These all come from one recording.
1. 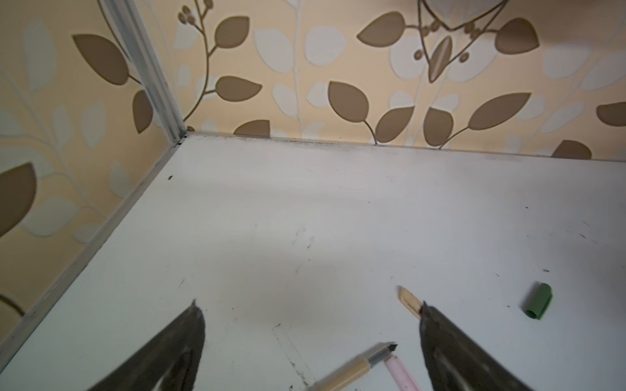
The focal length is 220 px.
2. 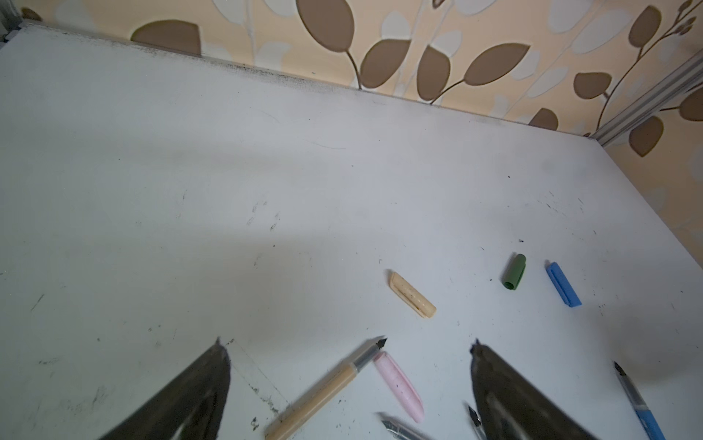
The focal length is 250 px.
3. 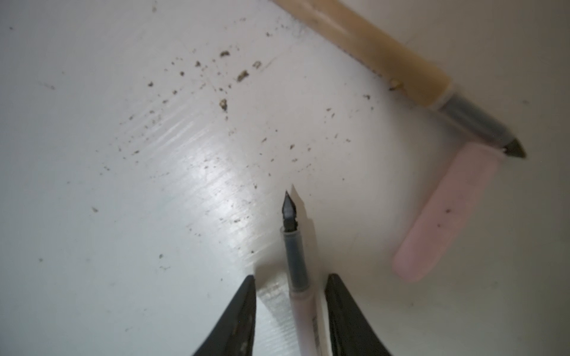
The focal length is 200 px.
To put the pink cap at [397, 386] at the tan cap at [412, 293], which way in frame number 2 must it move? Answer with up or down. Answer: up
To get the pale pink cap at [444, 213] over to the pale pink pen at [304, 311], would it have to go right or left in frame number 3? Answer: left
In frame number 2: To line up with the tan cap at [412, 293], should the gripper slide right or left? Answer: right
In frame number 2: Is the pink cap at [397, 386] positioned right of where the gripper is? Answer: yep
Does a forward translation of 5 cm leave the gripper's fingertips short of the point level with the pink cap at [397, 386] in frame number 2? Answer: yep
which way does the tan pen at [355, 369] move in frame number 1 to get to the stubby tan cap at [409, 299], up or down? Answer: up
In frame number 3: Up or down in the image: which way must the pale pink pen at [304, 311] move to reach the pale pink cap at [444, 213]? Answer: up
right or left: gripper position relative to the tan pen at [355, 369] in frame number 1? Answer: left
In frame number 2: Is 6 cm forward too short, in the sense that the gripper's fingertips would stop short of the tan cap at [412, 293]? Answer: yep
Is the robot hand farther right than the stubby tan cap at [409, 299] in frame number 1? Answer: nope
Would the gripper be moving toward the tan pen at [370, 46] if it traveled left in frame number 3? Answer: nope
